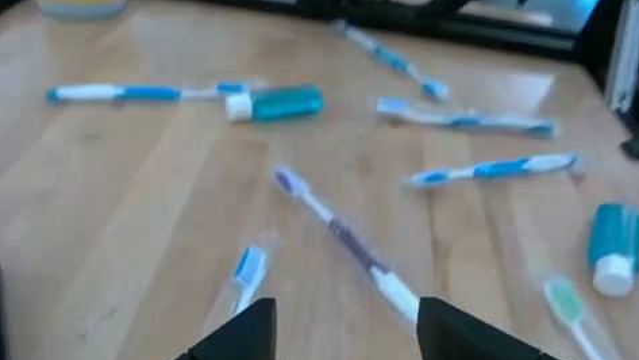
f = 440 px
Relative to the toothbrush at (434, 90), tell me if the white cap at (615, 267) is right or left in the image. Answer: right
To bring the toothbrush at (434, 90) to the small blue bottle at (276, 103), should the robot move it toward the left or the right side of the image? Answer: left
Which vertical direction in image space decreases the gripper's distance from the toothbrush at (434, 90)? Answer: up
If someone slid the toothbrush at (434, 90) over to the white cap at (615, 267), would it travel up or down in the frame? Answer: down
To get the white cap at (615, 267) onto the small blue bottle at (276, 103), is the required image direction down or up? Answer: up
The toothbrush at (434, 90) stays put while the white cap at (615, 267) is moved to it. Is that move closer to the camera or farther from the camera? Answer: farther
